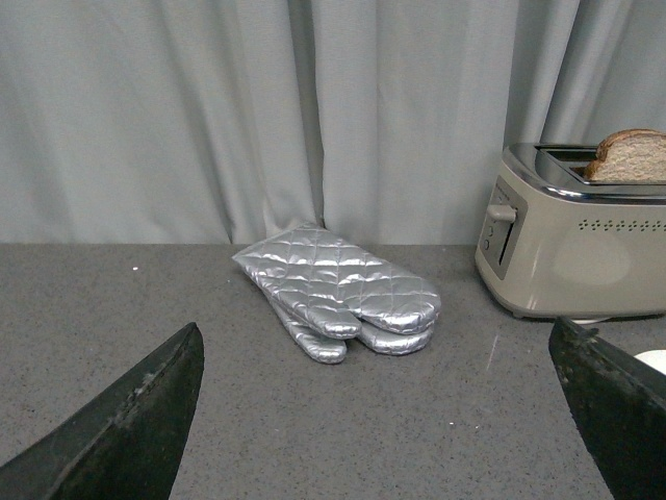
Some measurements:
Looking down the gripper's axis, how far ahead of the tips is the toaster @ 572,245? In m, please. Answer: approximately 0.325 metres
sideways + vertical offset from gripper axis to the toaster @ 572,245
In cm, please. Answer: right by 25.9 centimetres and down by 15.3 centimetres
